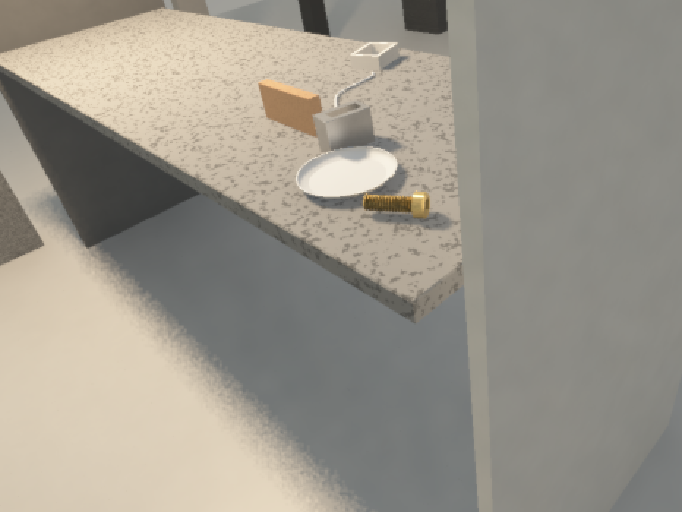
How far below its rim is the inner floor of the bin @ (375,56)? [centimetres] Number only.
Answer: 2
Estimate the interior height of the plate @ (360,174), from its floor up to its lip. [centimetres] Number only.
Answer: 1
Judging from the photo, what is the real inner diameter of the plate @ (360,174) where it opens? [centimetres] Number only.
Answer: 13
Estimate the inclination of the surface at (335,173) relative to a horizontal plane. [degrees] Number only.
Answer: 0
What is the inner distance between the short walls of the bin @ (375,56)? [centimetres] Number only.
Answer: 7
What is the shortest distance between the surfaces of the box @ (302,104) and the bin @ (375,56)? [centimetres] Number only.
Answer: 23
